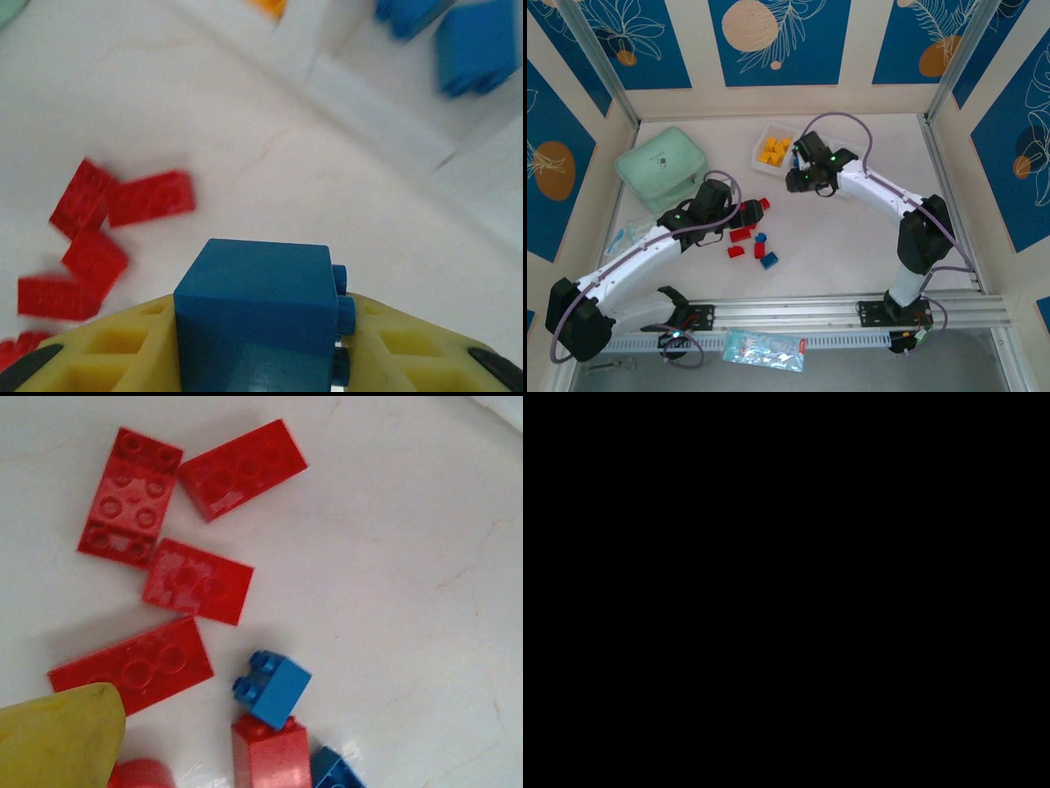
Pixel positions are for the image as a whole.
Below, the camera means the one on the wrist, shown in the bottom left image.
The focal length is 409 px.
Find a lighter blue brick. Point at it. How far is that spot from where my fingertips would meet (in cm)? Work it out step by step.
Where the fingertips would meet: pixel (325, 703), depth ≈ 9.4 cm
Lighter blue brick: pixel (271, 685), depth ≈ 20.2 cm
Forward = object depth − fingertip depth = 20.2 − 9.4 = 10.8 cm
Right of the fingertips ≈ -2.5 cm
Down from the fingertips ≈ 3.2 cm
Straight-line distance = √(forward² + right² + down²) = √(10.8² + (-2.5)² + 3.2²) = 11.5 cm
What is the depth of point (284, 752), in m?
0.20
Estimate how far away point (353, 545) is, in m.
0.27
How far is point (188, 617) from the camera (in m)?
0.20
